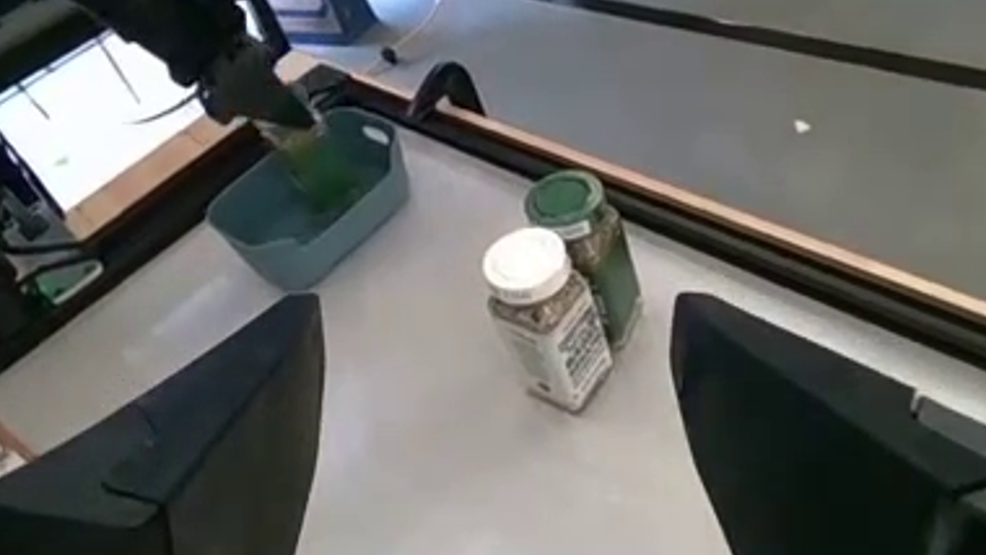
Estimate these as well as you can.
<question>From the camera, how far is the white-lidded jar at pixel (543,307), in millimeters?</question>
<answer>437 millimeters</answer>
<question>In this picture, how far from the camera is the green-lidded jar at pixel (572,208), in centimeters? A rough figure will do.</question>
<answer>47 centimeters</answer>
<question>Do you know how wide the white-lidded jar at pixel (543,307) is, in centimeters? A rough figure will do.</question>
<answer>5 centimeters</answer>
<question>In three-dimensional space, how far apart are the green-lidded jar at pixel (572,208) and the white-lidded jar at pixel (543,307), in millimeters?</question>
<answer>61 millimeters</answer>
